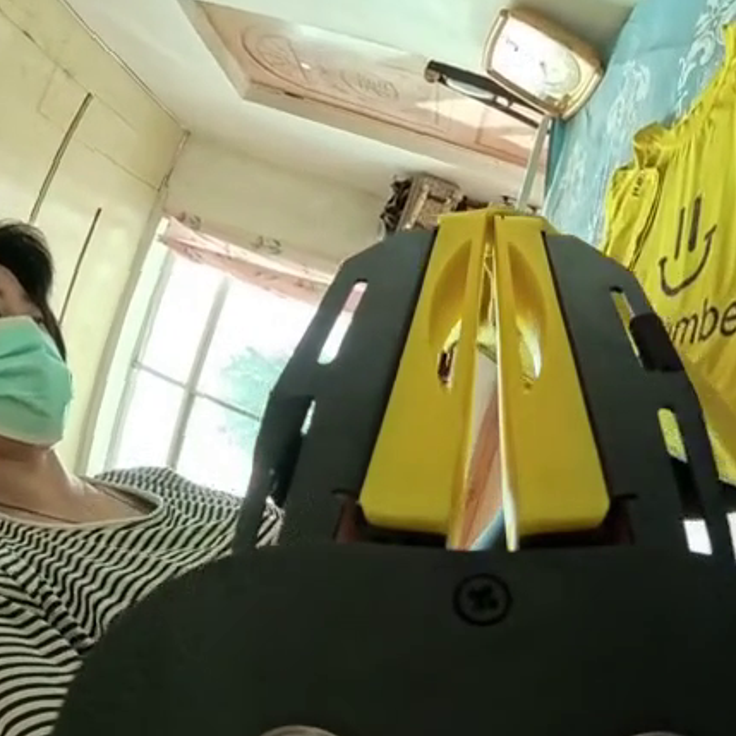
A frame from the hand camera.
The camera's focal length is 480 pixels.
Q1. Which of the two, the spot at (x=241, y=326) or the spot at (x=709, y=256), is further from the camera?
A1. The spot at (x=241, y=326).

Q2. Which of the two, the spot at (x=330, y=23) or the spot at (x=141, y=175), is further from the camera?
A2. The spot at (x=141, y=175).

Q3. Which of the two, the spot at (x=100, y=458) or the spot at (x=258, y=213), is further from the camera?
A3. The spot at (x=100, y=458).

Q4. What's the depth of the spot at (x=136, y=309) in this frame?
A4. 4.87 m.

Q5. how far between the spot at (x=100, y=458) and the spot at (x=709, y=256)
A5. 5.91 m.

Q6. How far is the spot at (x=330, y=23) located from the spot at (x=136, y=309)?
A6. 3.92 m.

